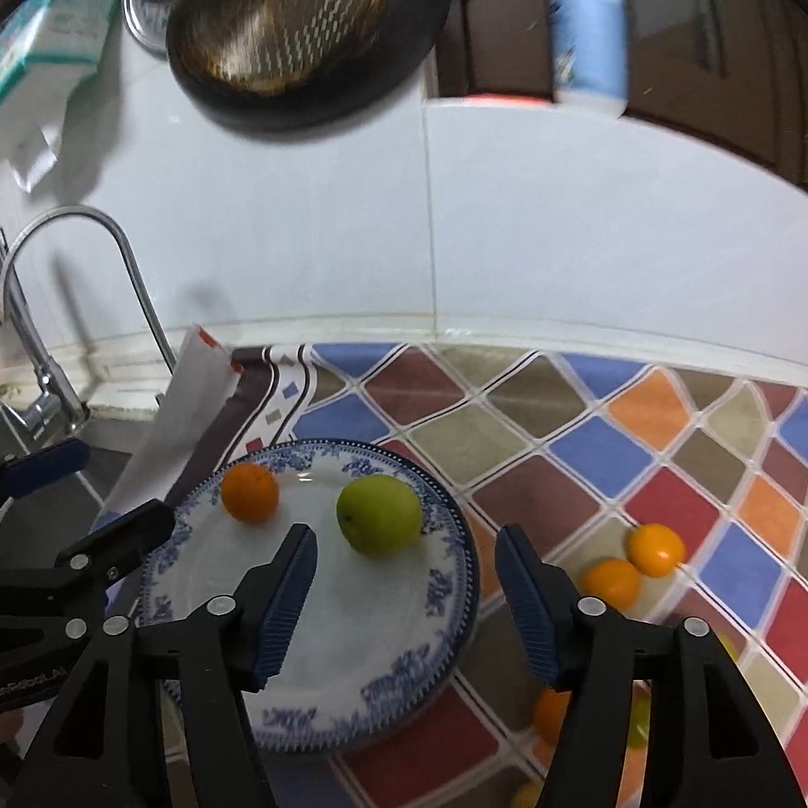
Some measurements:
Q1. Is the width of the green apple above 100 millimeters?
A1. No

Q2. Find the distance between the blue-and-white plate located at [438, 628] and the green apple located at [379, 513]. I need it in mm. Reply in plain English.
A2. In the real scene, the blue-and-white plate and the green apple are separated by 69 millimeters, point to point.

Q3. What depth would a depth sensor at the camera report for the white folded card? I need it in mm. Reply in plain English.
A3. The distance from the camera to the white folded card is 296 millimeters.

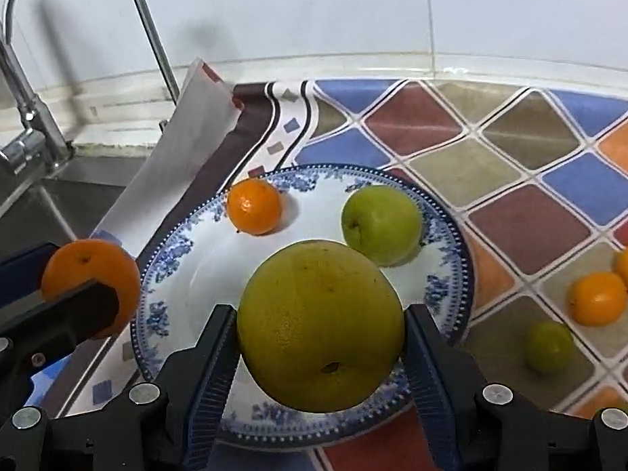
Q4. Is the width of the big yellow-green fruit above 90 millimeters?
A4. No

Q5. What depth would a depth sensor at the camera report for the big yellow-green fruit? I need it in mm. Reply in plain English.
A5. The distance from the camera to the big yellow-green fruit is 101 millimeters.

